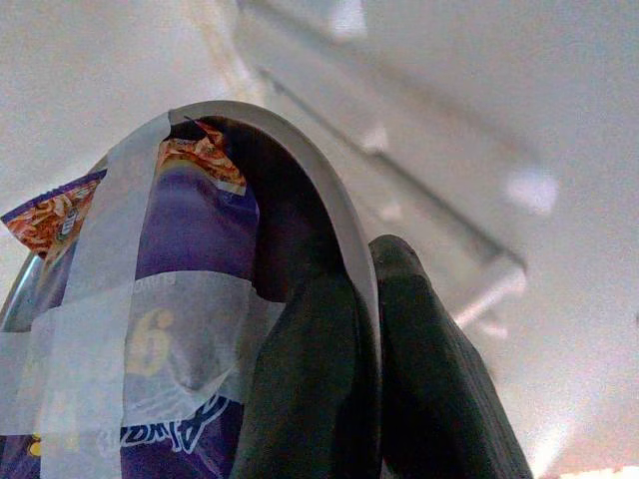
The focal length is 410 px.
Input: Depth reading at the spot at column 330, row 85? Use cm.
Output: 18.2 cm.
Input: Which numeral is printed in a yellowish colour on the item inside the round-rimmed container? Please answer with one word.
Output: Six
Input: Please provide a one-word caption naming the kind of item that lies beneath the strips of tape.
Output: Packet
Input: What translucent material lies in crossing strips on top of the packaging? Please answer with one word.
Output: Tape
Input: distance from camera to the purple-and-orange packet at column 190, row 260? Use cm.
Output: 9.6 cm.
